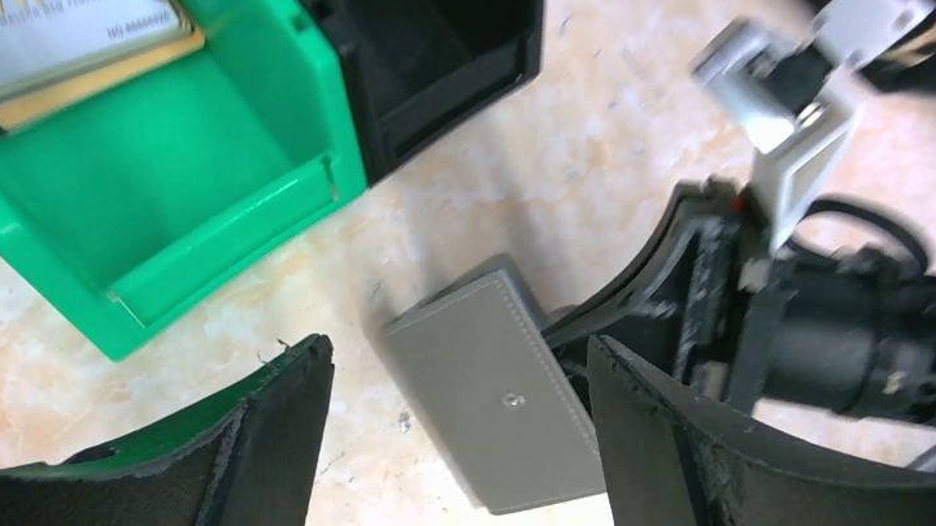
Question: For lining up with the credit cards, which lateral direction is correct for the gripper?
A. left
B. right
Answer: A

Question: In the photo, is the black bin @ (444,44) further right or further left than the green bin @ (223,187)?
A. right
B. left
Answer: A

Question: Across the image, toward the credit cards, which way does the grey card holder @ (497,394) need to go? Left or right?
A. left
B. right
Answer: A

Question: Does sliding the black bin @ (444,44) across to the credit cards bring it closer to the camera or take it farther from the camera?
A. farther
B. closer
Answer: B

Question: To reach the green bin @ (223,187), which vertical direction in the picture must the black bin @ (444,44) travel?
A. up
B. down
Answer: B

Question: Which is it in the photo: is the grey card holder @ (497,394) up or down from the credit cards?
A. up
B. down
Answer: B

